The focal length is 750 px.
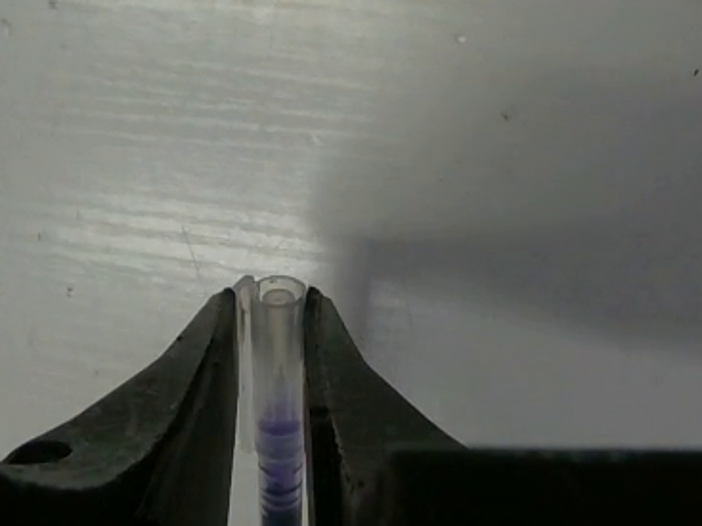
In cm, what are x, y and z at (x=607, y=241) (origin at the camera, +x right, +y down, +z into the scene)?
(5.1, -0.4, 15.4)

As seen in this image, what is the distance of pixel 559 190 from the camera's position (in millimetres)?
153

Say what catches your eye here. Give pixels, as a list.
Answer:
- purple pen [278,433]

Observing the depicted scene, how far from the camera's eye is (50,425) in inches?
8.34

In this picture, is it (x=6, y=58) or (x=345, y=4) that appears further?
(x=6, y=58)

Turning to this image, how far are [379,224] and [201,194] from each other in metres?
0.042

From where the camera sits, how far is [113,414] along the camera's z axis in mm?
87

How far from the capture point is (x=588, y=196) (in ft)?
0.498

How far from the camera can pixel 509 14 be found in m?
0.142

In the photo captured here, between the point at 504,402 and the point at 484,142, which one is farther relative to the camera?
the point at 504,402

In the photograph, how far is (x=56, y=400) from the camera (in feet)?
0.681

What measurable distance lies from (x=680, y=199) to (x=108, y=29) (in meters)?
0.125

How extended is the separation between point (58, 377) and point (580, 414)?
135mm

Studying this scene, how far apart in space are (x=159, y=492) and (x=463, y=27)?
0.110 meters

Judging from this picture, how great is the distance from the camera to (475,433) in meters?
0.178

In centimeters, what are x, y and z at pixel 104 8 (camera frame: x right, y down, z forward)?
(-5.5, -5.7, 16.1)

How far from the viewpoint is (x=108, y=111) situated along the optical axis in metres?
0.170
